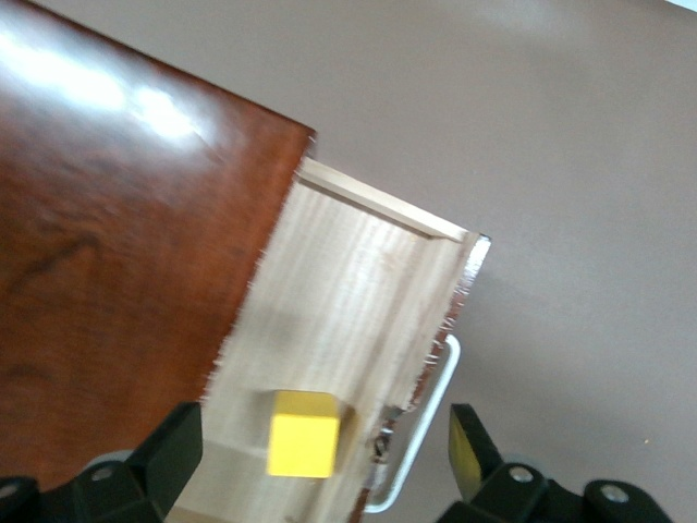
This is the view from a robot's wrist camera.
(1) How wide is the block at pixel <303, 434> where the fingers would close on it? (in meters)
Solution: 0.052 m
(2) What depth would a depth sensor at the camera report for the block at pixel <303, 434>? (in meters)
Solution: 0.317 m
